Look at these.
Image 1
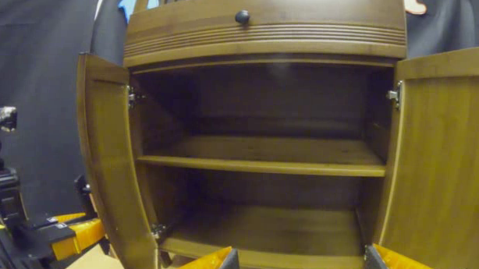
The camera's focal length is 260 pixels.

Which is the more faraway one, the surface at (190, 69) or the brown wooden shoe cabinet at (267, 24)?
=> surface at (190, 69)
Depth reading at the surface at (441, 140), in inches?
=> 8.9
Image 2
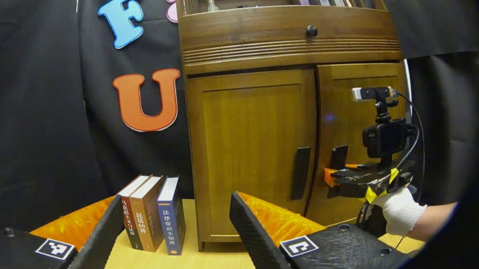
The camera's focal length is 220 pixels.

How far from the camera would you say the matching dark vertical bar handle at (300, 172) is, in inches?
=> 18.2
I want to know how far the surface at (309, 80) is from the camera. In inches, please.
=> 16.8
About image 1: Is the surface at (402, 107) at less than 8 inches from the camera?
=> No.
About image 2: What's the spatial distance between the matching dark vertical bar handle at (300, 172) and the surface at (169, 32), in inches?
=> 32.3
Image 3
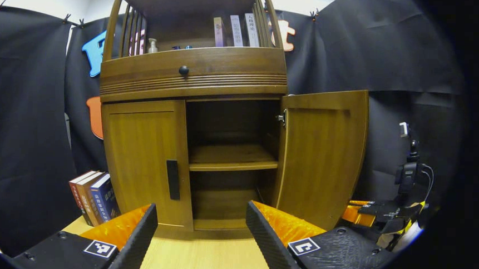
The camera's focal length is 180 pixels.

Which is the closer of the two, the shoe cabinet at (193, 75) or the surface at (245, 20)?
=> shoe cabinet at (193, 75)
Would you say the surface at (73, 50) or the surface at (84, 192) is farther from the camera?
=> surface at (73, 50)
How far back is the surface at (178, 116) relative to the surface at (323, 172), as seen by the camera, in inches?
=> 4.8
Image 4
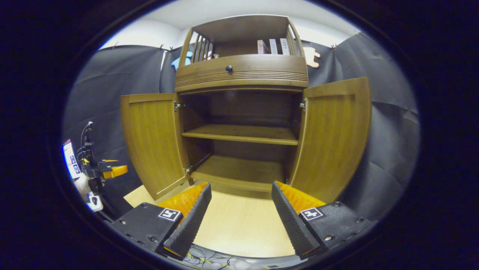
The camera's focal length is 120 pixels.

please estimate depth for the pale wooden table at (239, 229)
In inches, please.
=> 14.5
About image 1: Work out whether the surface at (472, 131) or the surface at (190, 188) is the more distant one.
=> surface at (190, 188)
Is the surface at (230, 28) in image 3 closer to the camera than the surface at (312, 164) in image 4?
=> No.
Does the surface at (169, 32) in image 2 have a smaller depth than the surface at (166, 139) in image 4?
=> No.
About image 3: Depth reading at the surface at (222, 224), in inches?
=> 22.8
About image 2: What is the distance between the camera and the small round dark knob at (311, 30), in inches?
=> 14.9
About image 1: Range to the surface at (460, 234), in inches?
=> 6.3
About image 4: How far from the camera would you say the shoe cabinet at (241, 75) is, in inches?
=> 15.4
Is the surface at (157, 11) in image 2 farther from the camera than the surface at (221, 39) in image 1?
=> Yes.
